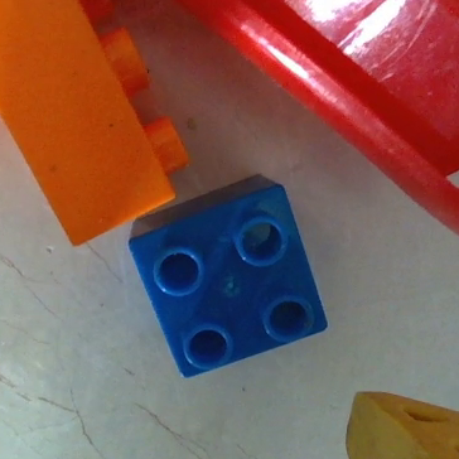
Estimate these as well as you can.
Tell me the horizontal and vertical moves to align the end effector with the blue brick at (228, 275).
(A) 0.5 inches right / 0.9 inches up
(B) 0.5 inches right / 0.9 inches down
(A) 0.5 inches right / 0.9 inches up

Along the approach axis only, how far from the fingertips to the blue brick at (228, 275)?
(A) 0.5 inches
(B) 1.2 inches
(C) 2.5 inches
(A) 0.5 inches

